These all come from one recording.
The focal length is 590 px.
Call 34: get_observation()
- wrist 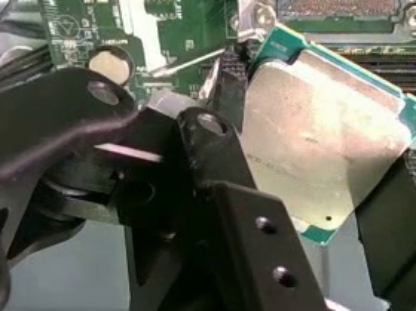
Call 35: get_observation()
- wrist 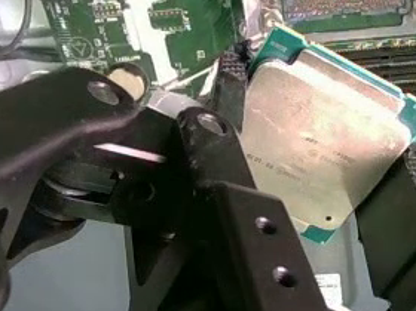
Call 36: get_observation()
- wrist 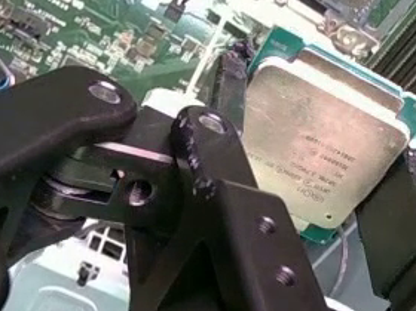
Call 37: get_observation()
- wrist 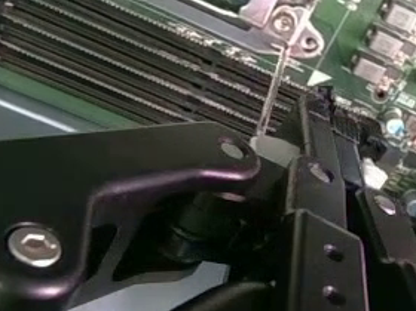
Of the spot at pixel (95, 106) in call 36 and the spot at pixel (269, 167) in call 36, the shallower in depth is the spot at pixel (95, 106) in call 36.
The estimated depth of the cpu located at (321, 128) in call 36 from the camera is 149 mm.
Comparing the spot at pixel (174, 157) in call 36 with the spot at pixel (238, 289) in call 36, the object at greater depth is the spot at pixel (174, 157) in call 36.
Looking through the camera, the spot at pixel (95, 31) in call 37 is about 207 mm away.
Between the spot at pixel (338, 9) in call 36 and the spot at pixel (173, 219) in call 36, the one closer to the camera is the spot at pixel (173, 219) in call 36.
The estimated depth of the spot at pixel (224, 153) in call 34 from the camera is 110 mm.
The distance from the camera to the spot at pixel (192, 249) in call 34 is 95 mm.
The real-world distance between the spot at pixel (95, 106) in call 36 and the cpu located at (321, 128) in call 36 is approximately 66 mm.
